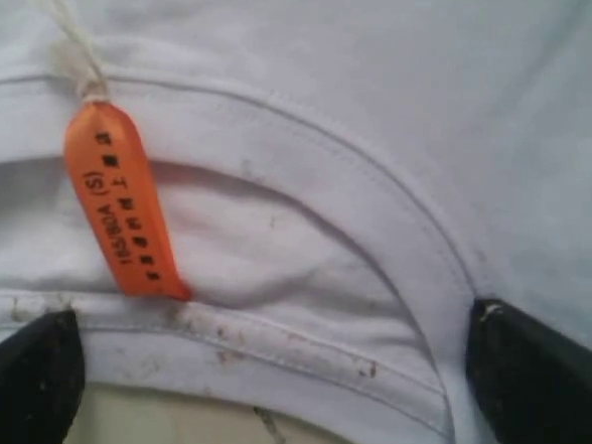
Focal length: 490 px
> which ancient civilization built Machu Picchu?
the Inca
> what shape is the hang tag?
long narrow strip, tapered at the top
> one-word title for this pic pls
Neckline
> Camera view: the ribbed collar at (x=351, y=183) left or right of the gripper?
right
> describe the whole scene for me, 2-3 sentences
A close-up of a pale fabric garment with a curved, stitched neckband. An orange tag with dark printing hangs from a string over the opening, and there are brownish spots on the cloth. Dark gripper fingers show at the lower left and right edges.
